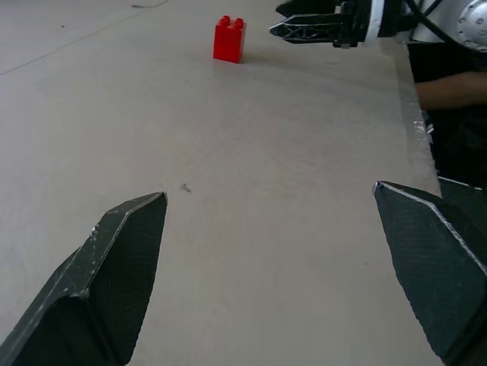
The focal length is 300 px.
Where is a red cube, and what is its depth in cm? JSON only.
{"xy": [228, 38], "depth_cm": 34.0}
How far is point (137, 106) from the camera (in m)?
0.268
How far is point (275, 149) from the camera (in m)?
0.243
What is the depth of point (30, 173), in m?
0.197
